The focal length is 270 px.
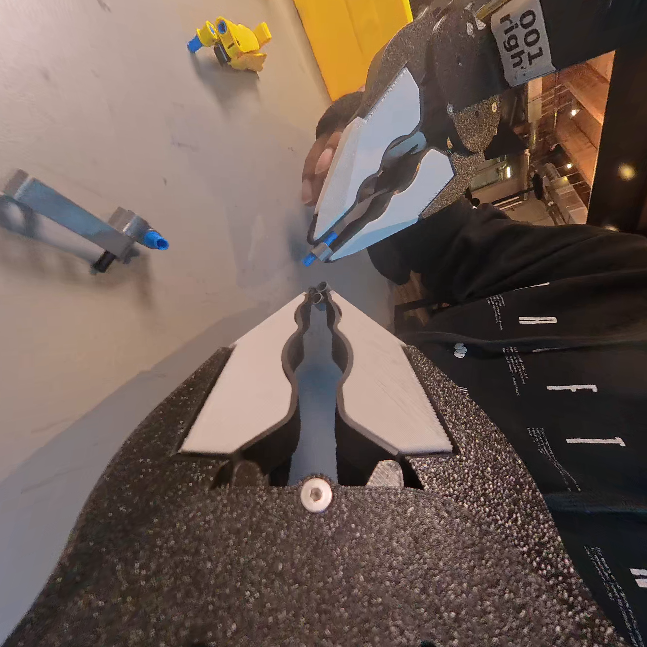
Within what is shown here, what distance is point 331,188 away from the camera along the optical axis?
0.14 metres

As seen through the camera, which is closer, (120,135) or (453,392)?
(453,392)

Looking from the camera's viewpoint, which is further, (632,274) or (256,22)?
(632,274)

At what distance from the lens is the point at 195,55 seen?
0.511 ft

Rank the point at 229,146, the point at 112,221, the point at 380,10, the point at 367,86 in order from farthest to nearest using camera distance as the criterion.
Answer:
the point at 380,10 → the point at 229,146 → the point at 367,86 → the point at 112,221

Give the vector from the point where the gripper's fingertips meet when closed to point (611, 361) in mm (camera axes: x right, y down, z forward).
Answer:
(249, 47, 82)

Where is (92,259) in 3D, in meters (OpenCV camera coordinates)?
(-0.081, -0.022, 0.095)

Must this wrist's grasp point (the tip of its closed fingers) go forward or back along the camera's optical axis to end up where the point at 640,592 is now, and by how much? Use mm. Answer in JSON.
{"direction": "forward", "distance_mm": 19}

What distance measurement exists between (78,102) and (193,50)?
0.299 feet

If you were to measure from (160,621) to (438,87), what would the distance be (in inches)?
8.80

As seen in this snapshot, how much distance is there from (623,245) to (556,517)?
11.73 inches

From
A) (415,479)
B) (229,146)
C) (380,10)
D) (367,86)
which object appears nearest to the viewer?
(415,479)

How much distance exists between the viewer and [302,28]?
30.1 cm

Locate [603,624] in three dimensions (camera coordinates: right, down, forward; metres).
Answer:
(0.043, 0.046, 0.041)

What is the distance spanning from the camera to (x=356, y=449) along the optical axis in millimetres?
72

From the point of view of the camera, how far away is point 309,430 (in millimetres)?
182

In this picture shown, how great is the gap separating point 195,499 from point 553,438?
28.0 centimetres

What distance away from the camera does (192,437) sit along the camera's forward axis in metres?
0.07

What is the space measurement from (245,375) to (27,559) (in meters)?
0.07

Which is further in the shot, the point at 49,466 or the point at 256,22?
the point at 256,22

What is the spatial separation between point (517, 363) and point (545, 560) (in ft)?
0.87

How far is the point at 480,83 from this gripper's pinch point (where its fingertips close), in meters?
0.16

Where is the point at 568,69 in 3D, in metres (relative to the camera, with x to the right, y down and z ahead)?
(3.844, -3.976, 4.250)

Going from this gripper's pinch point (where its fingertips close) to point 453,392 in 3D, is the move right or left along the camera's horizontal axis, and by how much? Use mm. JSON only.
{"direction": "right", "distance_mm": 38}

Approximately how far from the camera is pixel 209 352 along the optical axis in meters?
0.13

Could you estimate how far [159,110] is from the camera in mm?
129

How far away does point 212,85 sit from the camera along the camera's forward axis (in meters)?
0.16
